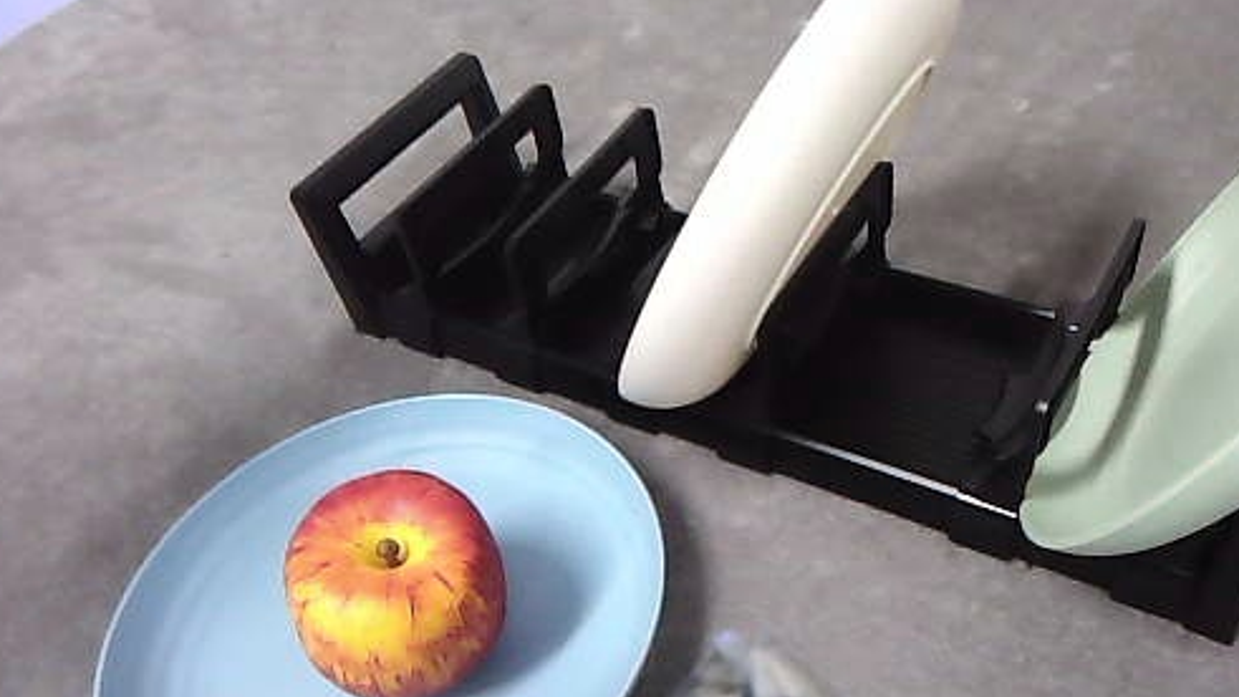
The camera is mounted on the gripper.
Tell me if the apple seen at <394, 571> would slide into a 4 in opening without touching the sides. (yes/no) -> yes
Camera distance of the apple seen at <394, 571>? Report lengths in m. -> It's 0.358 m away.
